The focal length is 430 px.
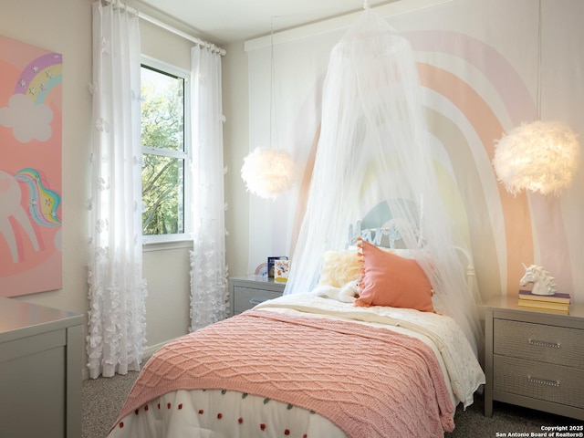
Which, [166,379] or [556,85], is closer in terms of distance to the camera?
[166,379]

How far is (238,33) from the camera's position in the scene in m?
4.29

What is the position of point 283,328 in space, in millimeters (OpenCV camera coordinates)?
(-46, 580, 2266)

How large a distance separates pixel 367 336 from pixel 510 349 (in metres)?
1.13

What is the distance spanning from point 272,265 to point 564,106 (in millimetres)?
2579

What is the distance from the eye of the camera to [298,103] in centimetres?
413

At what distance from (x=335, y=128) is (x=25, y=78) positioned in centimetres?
217

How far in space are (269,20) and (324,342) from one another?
3.13 metres

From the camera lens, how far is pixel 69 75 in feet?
10.5

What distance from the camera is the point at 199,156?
13.8 feet

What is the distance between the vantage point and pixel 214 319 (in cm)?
429

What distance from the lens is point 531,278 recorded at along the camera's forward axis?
2.73 m

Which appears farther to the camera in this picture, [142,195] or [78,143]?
[142,195]

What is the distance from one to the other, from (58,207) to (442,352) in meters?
2.71

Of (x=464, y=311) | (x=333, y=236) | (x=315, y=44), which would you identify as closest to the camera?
(x=464, y=311)

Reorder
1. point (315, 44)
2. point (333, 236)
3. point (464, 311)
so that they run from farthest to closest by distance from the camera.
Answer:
point (315, 44) > point (333, 236) > point (464, 311)

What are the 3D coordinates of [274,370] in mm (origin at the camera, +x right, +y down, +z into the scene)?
(-71, 610, 1724)

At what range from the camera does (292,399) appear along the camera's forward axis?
1.56 m

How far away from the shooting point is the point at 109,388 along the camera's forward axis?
3.11 meters

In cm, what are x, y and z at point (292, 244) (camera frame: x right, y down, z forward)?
(0, 24, 418)

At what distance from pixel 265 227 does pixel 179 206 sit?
2.90 ft

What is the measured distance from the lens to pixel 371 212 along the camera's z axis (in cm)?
359

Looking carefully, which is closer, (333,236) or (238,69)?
(333,236)
